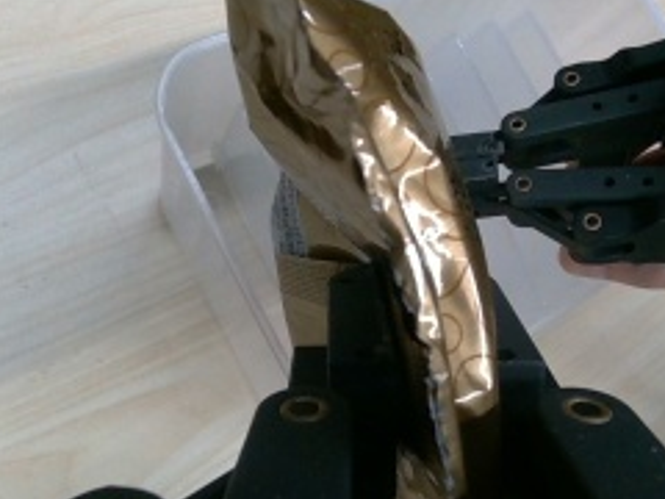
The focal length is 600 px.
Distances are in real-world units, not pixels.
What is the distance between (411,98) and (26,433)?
0.214 meters

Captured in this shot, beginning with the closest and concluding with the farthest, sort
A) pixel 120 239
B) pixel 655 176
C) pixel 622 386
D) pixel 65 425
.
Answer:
pixel 655 176
pixel 65 425
pixel 120 239
pixel 622 386

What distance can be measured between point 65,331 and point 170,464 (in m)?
0.068

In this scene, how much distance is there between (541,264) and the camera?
330mm

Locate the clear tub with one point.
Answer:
[209,195]

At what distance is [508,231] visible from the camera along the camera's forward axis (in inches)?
12.86

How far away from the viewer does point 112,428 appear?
237 mm

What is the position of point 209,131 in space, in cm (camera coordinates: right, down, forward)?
(-4.9, -4.7, 24.6)

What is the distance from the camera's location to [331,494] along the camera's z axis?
5.8 cm

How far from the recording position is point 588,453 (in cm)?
6.3

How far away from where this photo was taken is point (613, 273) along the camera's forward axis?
0.196 m

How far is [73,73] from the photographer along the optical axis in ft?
0.872

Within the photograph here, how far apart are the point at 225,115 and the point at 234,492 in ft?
0.650

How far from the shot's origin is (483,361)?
2.87 inches

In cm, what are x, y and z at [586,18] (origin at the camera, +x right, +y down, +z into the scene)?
(12.8, -11.7, 30.4)

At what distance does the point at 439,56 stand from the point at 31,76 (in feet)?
0.645

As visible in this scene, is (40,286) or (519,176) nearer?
(519,176)
